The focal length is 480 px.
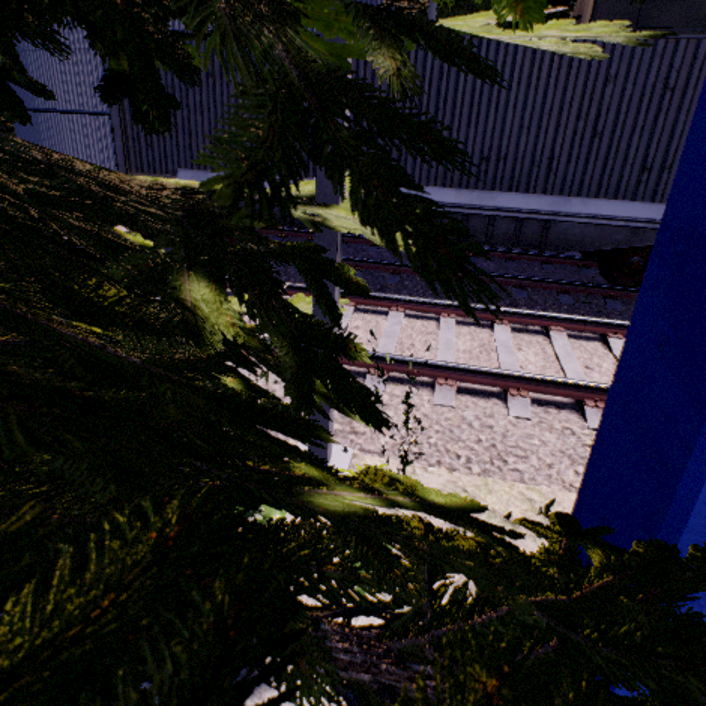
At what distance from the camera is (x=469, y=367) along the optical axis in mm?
5430

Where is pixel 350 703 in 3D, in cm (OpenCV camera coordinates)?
(-1, 58, 84)

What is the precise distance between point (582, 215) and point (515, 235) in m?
1.06

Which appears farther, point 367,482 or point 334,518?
point 367,482

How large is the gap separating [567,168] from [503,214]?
120 centimetres

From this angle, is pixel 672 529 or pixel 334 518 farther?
pixel 672 529

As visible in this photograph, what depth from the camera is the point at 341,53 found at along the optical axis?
104 inches

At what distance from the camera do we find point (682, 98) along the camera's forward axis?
7.30 meters

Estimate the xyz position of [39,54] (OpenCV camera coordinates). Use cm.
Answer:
(-994, -947, 1427)

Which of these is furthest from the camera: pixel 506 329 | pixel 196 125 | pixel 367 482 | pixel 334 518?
pixel 196 125

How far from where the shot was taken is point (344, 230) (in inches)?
114

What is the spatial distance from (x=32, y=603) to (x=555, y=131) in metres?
9.03

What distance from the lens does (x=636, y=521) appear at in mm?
2356

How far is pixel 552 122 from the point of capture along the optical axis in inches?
306

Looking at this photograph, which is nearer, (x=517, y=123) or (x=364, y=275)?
(x=517, y=123)

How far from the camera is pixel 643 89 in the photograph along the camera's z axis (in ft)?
24.1

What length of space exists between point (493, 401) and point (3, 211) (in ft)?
16.0

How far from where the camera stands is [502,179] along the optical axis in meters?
8.27

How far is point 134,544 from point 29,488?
0.46 m

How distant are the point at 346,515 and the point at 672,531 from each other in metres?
1.56

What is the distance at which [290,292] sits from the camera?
304 inches

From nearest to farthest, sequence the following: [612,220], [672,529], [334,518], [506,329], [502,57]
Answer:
[334,518] < [672,529] < [506,329] < [502,57] < [612,220]

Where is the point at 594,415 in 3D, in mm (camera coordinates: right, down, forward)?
(2463, 624, 5093)
